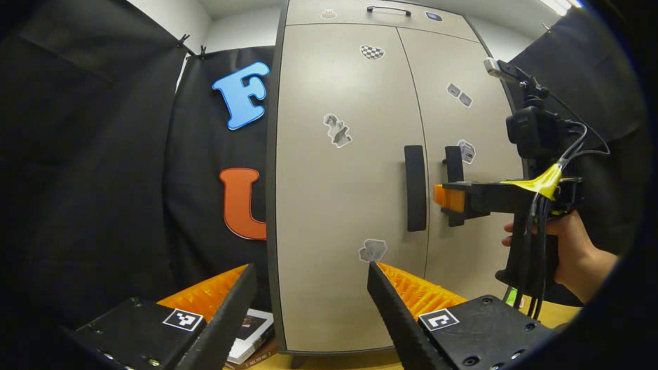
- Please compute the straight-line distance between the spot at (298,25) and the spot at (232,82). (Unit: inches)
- Approximately 23.9 in
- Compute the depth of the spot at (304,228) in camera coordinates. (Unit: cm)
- Approximately 34.6 cm
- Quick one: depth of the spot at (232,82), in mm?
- Approximately 839 mm
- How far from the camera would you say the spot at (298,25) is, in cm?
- Approximately 37.0 cm
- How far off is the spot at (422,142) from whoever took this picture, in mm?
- Approximately 355 mm
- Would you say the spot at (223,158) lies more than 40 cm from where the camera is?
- Yes
